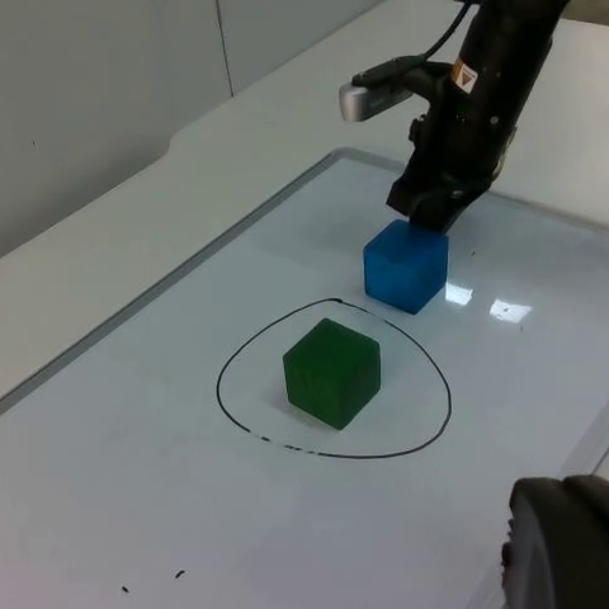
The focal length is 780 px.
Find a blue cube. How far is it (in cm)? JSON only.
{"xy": [405, 264], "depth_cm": 60.1}
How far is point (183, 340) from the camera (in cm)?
64.3
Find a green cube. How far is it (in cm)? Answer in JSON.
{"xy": [334, 369], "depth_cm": 51.8}
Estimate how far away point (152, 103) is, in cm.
90.2
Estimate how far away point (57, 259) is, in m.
0.768
